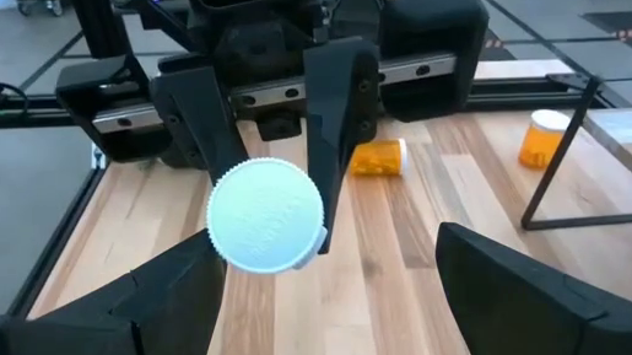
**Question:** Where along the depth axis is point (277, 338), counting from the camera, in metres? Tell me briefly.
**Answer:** The camera is separated from point (277, 338) by 0.349 metres.

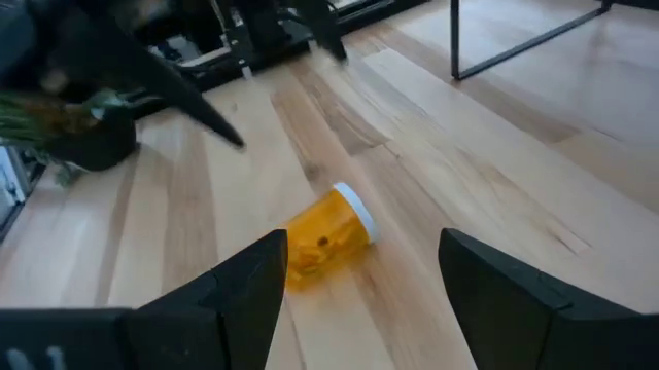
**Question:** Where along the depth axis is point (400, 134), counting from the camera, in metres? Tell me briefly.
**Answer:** The camera is separated from point (400, 134) by 0.309 metres.

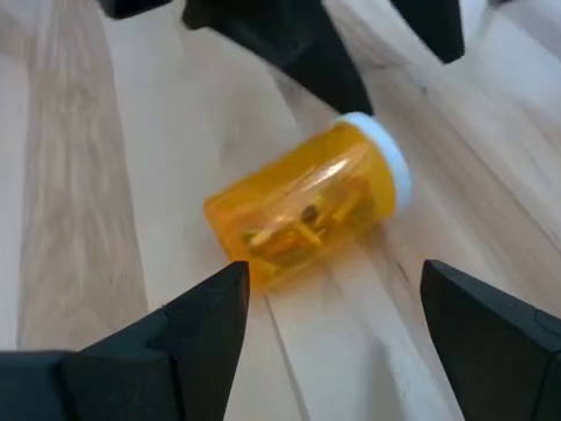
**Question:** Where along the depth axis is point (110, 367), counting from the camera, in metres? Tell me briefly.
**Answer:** The camera is separated from point (110, 367) by 0.044 metres.

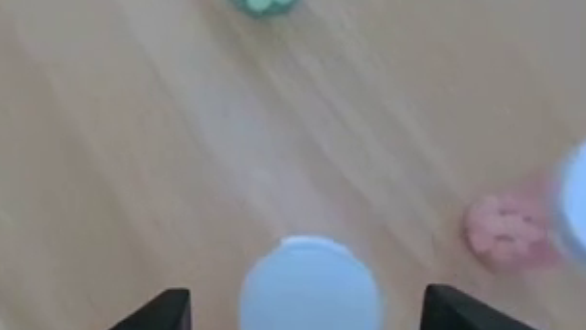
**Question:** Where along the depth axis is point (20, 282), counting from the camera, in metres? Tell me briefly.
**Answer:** The camera is separated from point (20, 282) by 0.166 metres.

